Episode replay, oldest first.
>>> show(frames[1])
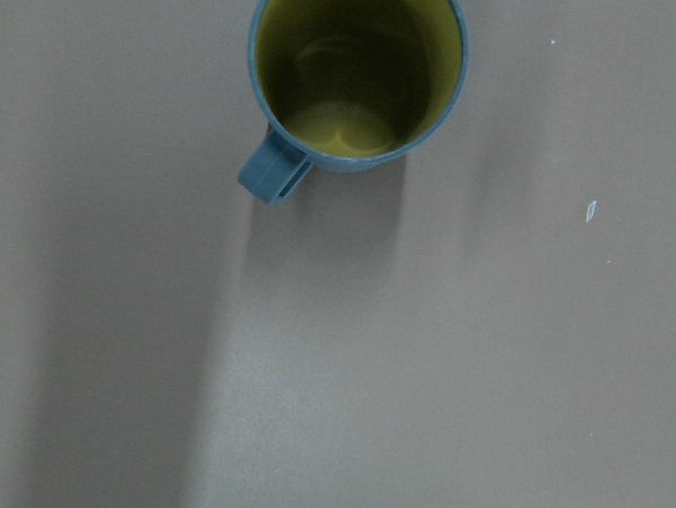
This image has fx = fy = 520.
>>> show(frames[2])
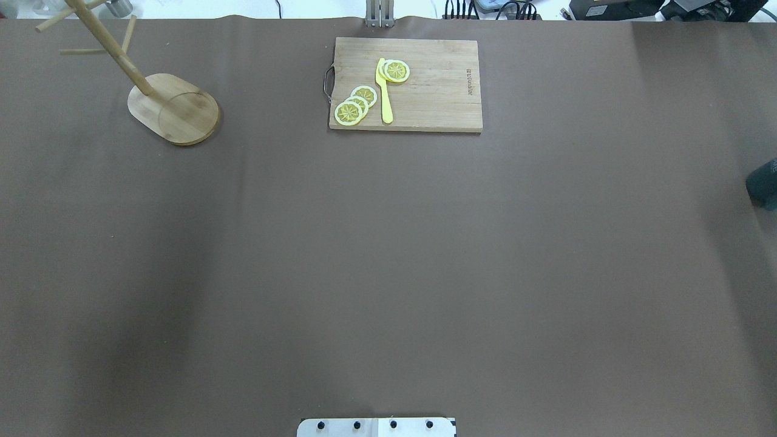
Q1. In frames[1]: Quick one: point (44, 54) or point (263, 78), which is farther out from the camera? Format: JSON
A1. {"result": "point (44, 54)"}

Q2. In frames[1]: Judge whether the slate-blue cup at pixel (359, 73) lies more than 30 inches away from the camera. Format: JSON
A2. {"result": false}

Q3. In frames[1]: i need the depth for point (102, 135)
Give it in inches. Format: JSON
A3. {"result_in": 11.2}

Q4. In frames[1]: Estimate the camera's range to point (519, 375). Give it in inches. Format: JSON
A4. {"result_in": 12.4}

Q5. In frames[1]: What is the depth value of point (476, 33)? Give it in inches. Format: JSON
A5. {"result_in": 11.5}

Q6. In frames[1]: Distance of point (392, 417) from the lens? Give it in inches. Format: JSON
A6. {"result_in": 12.2}

